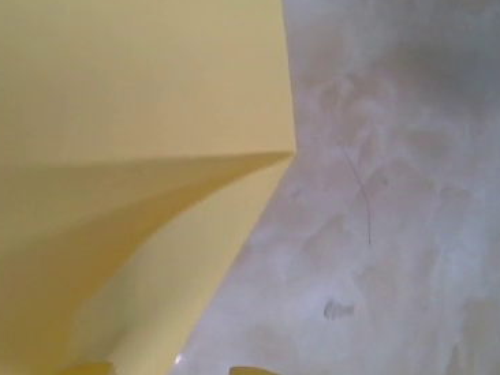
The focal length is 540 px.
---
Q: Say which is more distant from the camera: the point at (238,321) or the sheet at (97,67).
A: point at (238,321)
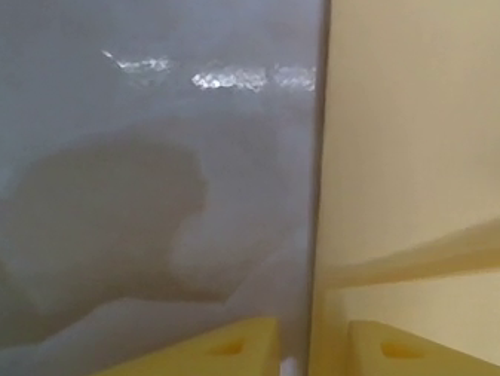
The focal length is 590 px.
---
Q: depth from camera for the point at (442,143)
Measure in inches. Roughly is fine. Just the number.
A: 4
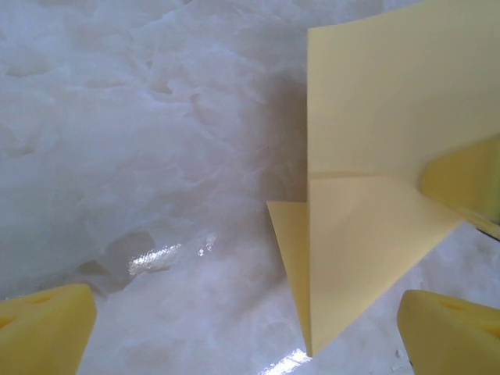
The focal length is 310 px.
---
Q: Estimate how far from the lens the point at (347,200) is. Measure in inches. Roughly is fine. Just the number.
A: 6
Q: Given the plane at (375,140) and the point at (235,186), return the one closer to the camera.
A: plane at (375,140)
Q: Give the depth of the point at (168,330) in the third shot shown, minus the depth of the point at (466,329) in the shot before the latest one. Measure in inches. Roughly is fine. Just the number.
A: 2
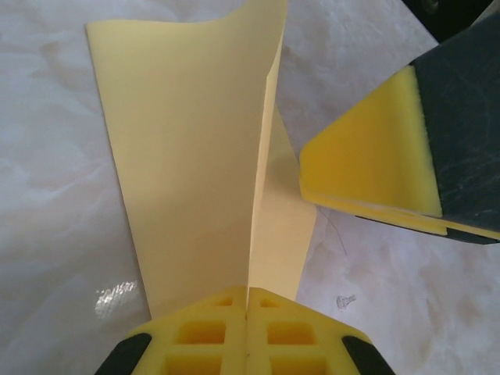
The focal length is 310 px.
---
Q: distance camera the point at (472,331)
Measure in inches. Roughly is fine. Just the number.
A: 8
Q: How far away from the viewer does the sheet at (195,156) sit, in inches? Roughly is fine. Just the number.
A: 5
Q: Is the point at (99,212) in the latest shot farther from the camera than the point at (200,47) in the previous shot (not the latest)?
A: no
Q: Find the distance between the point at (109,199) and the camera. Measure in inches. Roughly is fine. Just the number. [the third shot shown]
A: 7
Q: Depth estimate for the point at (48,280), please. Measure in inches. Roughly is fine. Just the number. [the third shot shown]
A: 6
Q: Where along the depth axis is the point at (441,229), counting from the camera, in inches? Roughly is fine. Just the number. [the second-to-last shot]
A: 5
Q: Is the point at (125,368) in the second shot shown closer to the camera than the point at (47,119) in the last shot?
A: yes
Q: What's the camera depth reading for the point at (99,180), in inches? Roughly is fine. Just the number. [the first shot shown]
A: 5
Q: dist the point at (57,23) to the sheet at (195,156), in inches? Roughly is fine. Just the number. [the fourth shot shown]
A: 3
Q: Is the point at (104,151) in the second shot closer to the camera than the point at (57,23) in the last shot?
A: yes
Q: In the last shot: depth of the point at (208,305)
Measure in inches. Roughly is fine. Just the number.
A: 3
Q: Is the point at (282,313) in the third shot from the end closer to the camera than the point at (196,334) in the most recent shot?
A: no
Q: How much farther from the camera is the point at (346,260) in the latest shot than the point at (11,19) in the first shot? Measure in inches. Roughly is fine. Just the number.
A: 2
